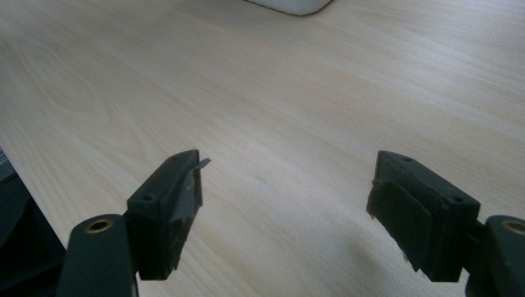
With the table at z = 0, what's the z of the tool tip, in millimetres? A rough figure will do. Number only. 36
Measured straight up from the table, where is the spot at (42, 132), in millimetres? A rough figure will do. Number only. 0
